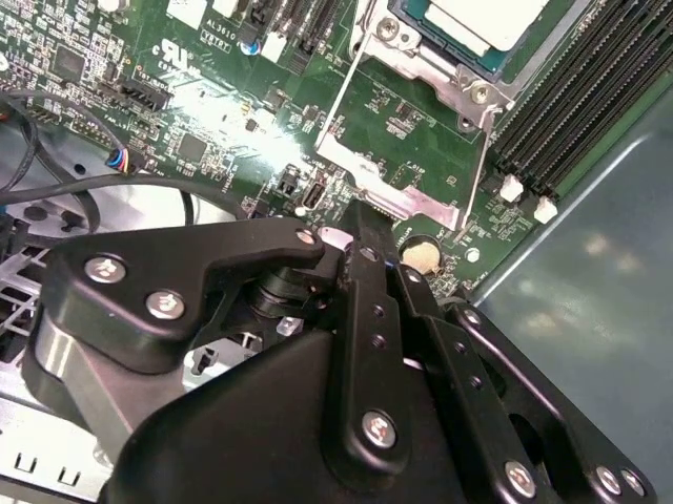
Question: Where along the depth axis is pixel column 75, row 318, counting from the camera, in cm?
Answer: It's about 6.8 centimetres away.

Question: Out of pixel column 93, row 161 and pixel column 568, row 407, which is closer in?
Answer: Closer: pixel column 568, row 407

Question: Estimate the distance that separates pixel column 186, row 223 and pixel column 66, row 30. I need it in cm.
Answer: About 9.5 centimetres apart.

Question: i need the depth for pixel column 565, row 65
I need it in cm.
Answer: Depth: 17.0 centimetres.

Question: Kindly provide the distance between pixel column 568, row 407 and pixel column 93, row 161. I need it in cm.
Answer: Looks like 22.8 centimetres.

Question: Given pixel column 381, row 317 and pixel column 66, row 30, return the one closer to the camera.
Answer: Pixel column 381, row 317 is closer.

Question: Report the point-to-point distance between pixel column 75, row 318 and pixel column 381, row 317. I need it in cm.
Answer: Approximately 6.0 centimetres.

